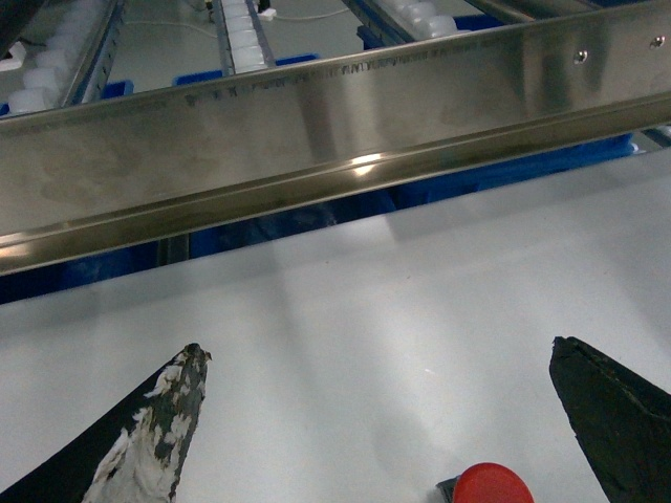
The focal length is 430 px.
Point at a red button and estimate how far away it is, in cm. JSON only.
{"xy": [488, 482], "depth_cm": 19.7}
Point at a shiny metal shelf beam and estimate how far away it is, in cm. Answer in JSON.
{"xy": [157, 165], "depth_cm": 23.4}
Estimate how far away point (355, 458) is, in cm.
26.9
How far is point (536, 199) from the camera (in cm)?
39.3
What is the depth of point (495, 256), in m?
0.358
